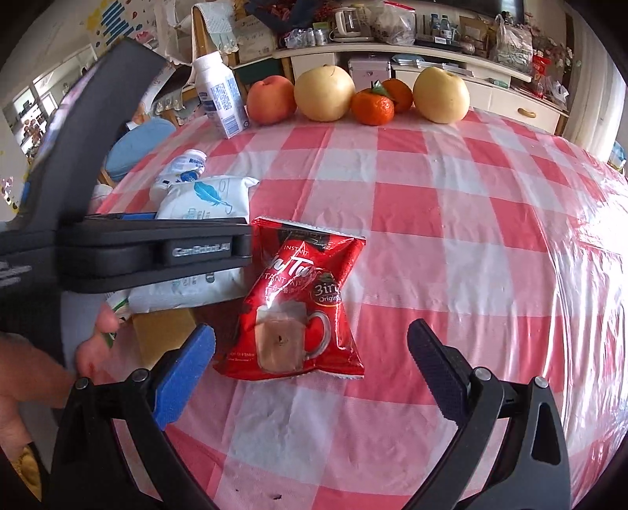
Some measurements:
<question>Is point (410, 330) less than 0.04 m away from where the picture was taken? Return a boolean.</question>
<answer>false</answer>
<question>Is point (130, 194) less than 0.5 m away from where the picture was taken? Return a boolean.</question>
<answer>true</answer>
<question>Is point (286, 401) less than 0.2 m away from where the picture was taken? Return a boolean.</question>
<answer>true</answer>
<question>Is point (414, 129) less than 0.17 m away from where the picture was taken? Return a boolean.</question>
<answer>false</answer>
<question>Is point (318, 273) less than 0.17 m away from where the picture was taken? Return a boolean.</question>
<answer>true</answer>
<question>Is point (214, 376) less than 0.23 m away from where the picture was taken? Return a boolean.</question>
<answer>true</answer>
<question>Please estimate how far point (414, 129) lies from point (286, 401). Round it.</question>
<answer>0.30 m</answer>
